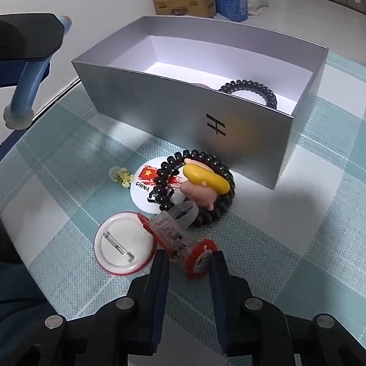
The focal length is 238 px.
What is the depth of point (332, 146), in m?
0.156
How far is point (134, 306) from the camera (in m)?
0.075
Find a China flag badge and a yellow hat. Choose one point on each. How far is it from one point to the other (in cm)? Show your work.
China flag badge: at (145, 179), depth ~ 15.8 cm
Yellow hat: at (204, 179), depth ~ 12.9 cm
Difference in the image plane ~ 3.8 cm
Depth difference = 15.8 - 12.9 = 2.9 cm
Distance = sqrt(difference in the image plane**2 + depth difference**2) = sqrt(3.8**2 + 2.9**2) = 4.8 cm
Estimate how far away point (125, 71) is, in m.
0.133
